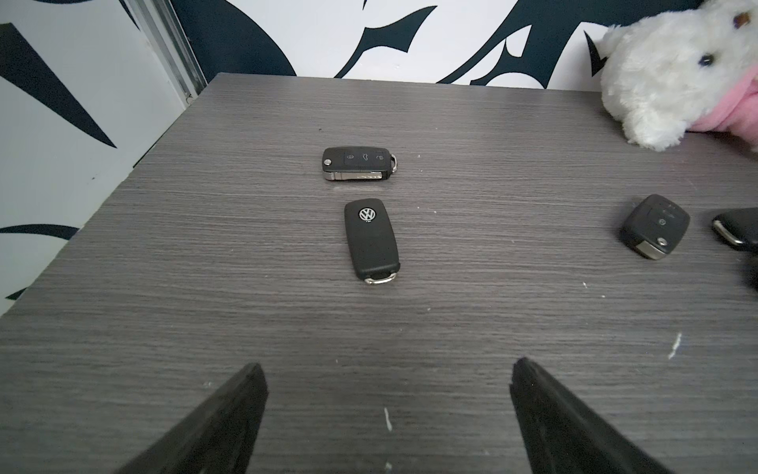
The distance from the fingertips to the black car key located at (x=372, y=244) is 10.4 cm.
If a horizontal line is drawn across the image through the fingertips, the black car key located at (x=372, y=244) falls above it.
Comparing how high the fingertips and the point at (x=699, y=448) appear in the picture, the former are higher.
